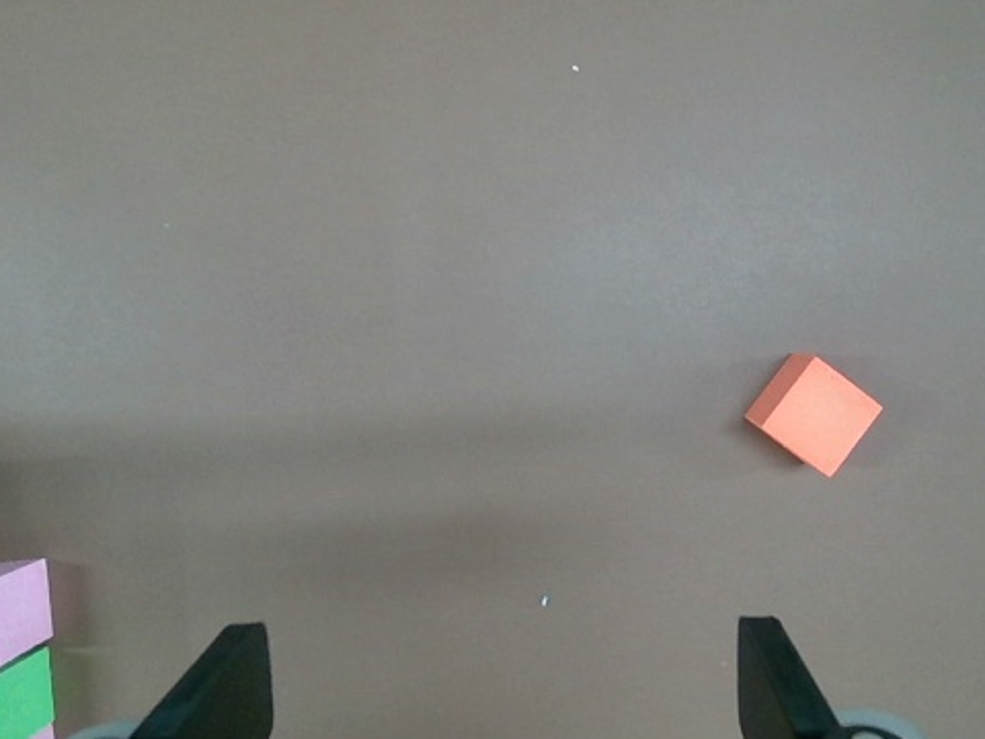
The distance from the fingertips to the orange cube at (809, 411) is 0.421 m.
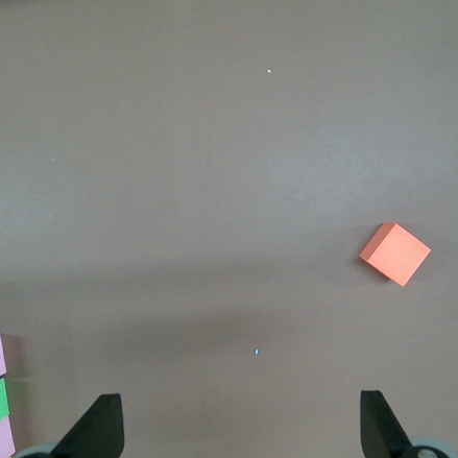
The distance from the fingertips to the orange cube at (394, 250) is 0.410 m.
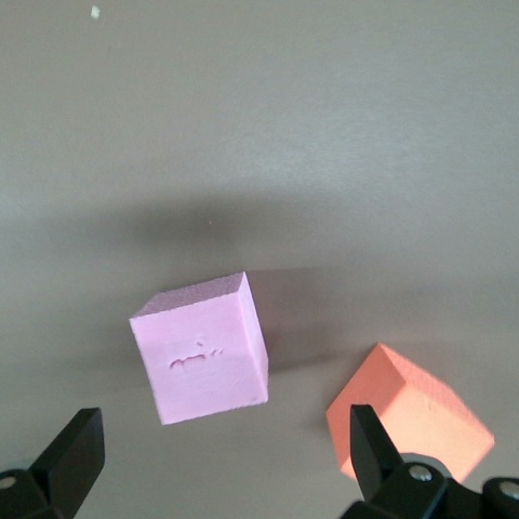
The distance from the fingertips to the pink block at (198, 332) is 0.063 m.
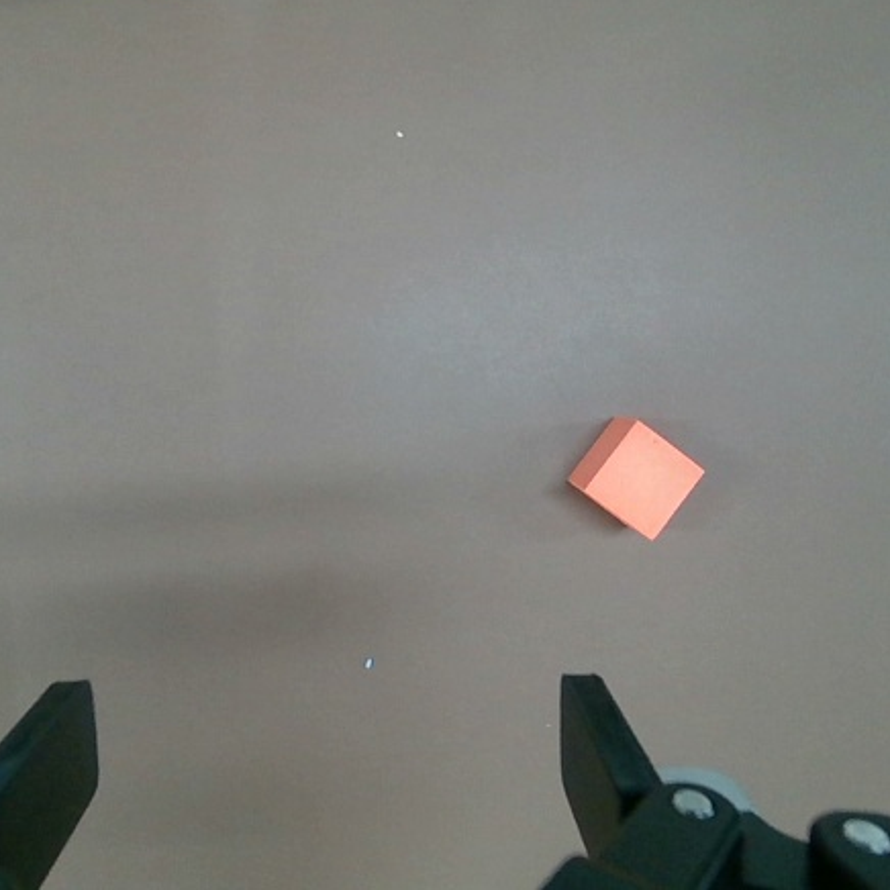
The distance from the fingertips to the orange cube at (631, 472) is 0.422 m.
